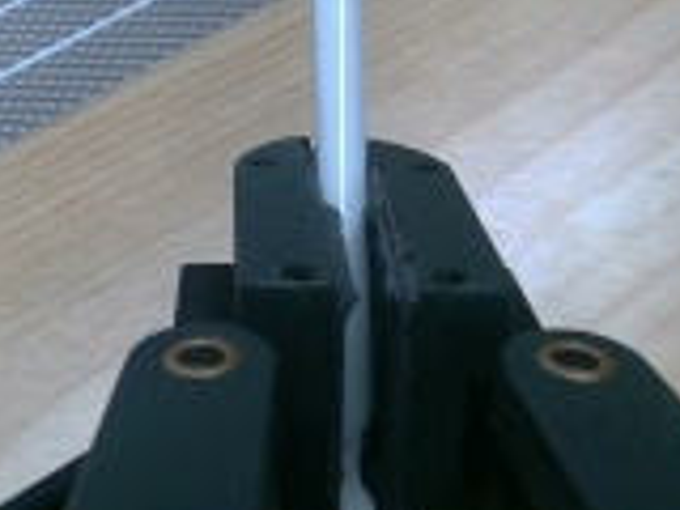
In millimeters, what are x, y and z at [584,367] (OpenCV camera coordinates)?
(20, 9, 78)

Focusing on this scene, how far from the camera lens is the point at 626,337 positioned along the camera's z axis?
139mm

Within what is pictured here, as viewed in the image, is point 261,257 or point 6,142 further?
point 6,142

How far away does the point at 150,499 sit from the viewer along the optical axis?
0.197 ft

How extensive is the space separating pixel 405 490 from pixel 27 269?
0.256ft

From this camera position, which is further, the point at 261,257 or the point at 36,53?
the point at 36,53

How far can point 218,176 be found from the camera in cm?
14.6

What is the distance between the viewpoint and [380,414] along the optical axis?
0.291 ft

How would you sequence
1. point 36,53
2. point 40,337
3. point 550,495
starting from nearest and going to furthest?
1. point 550,495
2. point 40,337
3. point 36,53

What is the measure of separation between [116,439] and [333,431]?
2.5 centimetres

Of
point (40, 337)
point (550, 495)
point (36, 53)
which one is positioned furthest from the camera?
point (36, 53)

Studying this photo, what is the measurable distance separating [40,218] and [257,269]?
7.1 centimetres

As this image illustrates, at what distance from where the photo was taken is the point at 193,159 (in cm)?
14.8

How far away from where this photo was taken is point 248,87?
0.15m

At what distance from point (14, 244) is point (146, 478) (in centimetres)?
8.8

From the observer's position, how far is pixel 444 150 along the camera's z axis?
151 millimetres

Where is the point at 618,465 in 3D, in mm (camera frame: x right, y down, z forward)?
(19, 15, 66)

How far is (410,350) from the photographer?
3.22 inches

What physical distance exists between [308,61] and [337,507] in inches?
3.51

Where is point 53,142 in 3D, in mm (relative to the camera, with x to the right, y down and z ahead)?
(-47, -18, 147)

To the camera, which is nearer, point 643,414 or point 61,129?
point 643,414

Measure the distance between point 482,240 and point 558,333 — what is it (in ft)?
0.04

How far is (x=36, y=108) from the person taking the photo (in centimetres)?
15.0
